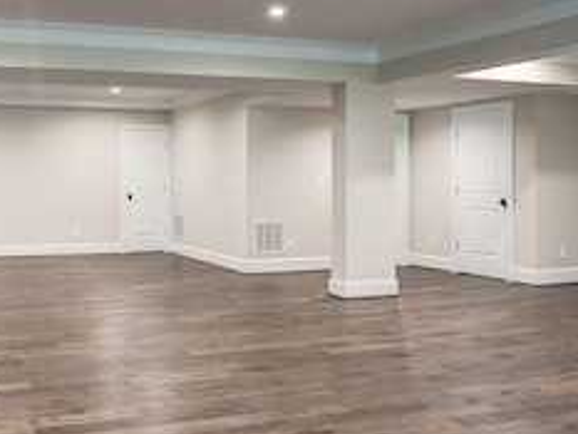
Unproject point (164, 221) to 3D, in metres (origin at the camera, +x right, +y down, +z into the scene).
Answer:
(-1.98, 0.06, 11.31)

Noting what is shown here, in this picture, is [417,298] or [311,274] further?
[311,274]

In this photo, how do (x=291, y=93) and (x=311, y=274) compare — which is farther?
(x=311, y=274)

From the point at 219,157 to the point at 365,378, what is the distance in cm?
563

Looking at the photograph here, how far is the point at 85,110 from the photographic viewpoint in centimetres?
1061

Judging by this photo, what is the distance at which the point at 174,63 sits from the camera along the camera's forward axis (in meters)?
6.18

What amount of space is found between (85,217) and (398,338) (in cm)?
639

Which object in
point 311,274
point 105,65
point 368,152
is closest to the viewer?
point 105,65

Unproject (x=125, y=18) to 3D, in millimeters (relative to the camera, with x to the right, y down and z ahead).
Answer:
(-1272, -1527, 5448)

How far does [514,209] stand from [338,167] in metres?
2.52

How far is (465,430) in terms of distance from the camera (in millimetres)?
3748

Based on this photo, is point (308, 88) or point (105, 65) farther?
point (308, 88)

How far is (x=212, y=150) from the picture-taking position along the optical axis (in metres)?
9.96

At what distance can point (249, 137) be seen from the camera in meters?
9.05

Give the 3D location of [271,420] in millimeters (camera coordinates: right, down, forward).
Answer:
(-113, 1003, 3770)

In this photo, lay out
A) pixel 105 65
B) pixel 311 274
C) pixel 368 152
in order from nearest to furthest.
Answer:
pixel 105 65 → pixel 368 152 → pixel 311 274

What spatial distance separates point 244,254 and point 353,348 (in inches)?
158

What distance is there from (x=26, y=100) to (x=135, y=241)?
2.68m

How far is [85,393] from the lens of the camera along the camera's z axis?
4076 mm

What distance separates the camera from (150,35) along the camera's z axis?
19.7ft

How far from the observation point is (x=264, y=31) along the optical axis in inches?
240

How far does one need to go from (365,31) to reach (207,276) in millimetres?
3760

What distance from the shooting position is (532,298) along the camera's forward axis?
7676 millimetres
